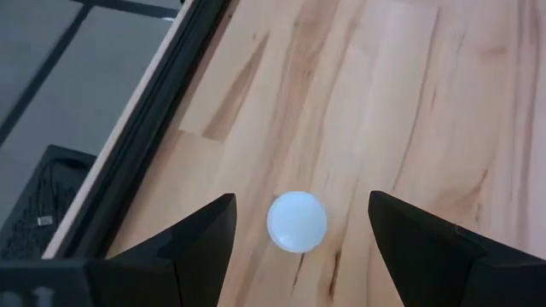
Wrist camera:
I'd like the distance from the camera to the white cap at x=297, y=221. Report lengths in millimetres. No need to be exact. Digits only.
Answer: 116
closer one? the point at x=17, y=250 / the point at x=369, y=277
Answer: point at x=369, y=277
How far does the camera sit from the point at x=159, y=135 in millimetres? No need to be exact. Digits only.
Answer: 207
am i right that the point at x=483, y=205 is further from camera than the point at x=182, y=86
Reply YES or NO.
Answer: NO
Measure how far the point at x=369, y=277 and the white cap at x=297, y=221 are from each other. Report lengths in millimetres. No need to be exact. Digits only.
Answer: 77
Based on this photo, what's the distance between the point at x=17, y=250 and the point at x=483, y=205 in millimetres? No need to be exact. Digits only.
Answer: 636
Which one is more in the foreground, the point at x=66, y=121 or the point at x=351, y=193?
Answer: point at x=351, y=193
Measure how far the point at x=351, y=193 and the point at x=159, y=135 are from each other. Report lengths in millimetres. No need to be exact. Digits only.
Answer: 145
